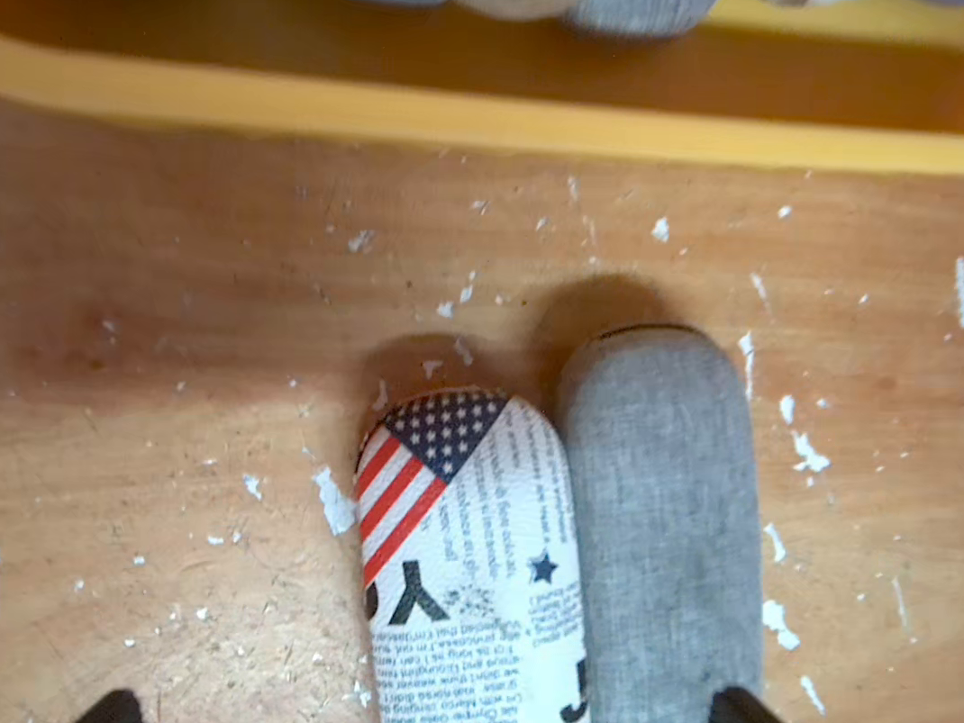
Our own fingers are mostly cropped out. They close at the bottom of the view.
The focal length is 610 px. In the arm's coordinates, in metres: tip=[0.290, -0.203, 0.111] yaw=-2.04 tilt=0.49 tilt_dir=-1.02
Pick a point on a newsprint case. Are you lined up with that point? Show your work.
Newsprint case: pixel (470, 649)
Where the gripper would land: (335, 540)
Offset right in the image ≈ 0.031 m
Offset up in the image ≈ -0.020 m
Image right, in the arm's axes = (cos(yaw), sin(yaw)) = (cos(-2.04), sin(-2.04)) = (-0.452, -0.892)
Image up, in the arm's axes = (-sin(yaw), cos(yaw)) = (0.892, -0.452)
Move = offset right * image right + offset up * image up = 0.031 * (-0.452, -0.892) + (-0.020) * (0.892, -0.452) = (-0.032, -0.019) m
New position = tip + move = (0.290, -0.203) + (-0.032, -0.019) = (0.258, -0.222) m
Length of the move = sqrt((-0.032)^2 + (-0.019)^2) = 0.037 m
Lined up (within 0.02 m)? 0.037 >= 0.02, so no
